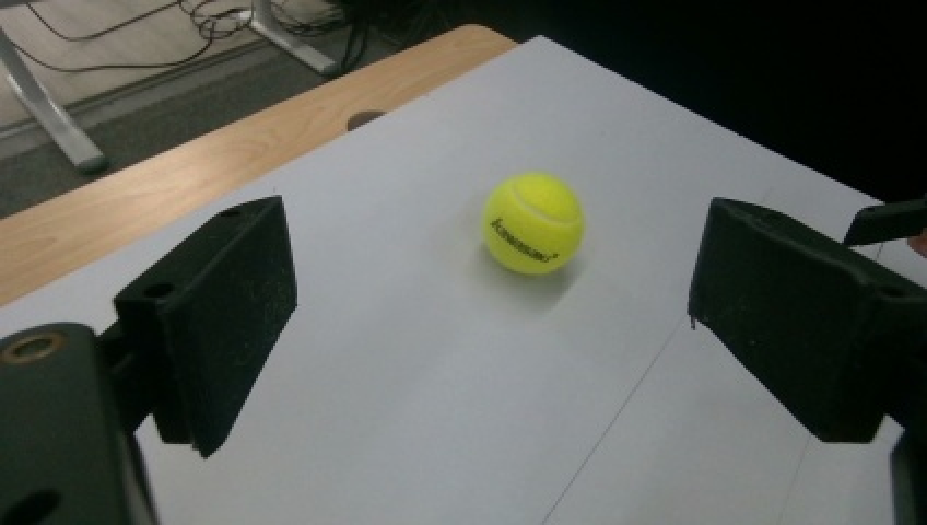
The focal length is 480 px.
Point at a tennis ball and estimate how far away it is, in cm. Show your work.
Pixel: (532, 213)
Endpoints: (532, 173), (532, 274)
Size in pixels = 274 - 173 = 101 px
Actual size ≈ 6.3 cm
Depth = focal length × actual size / size in pixels = 480 × 6.3 / 101 = 29.9 cm
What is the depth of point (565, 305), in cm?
31.5
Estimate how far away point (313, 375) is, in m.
0.260
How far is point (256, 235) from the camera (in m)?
0.086
